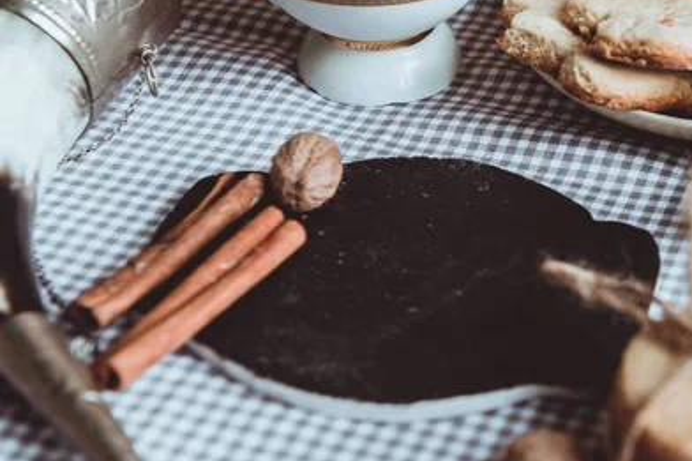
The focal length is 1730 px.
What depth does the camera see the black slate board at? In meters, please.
0.529
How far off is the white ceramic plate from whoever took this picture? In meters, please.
0.570
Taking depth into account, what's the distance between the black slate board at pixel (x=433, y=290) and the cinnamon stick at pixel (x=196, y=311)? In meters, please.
0.072
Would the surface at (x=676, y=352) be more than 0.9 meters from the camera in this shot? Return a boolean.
False
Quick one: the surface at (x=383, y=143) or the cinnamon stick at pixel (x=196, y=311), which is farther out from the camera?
surface at (x=383, y=143)
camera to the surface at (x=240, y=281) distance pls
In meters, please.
0.522
